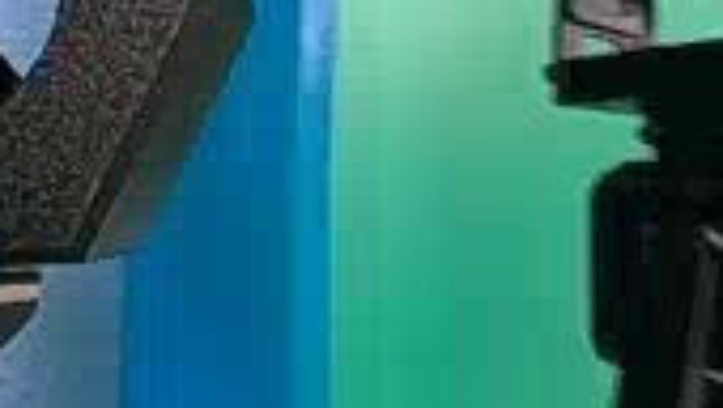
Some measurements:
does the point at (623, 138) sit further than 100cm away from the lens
no
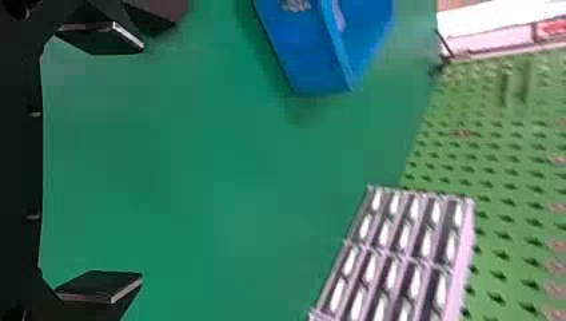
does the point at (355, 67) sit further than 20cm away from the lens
yes
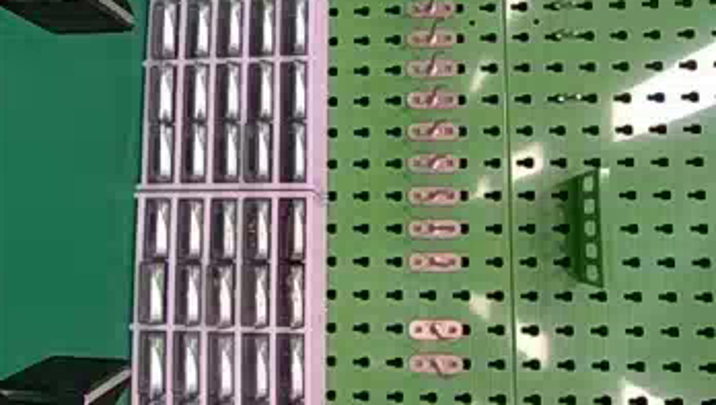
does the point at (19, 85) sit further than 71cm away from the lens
no
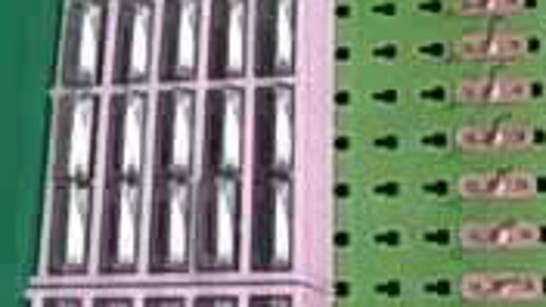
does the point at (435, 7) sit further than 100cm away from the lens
no
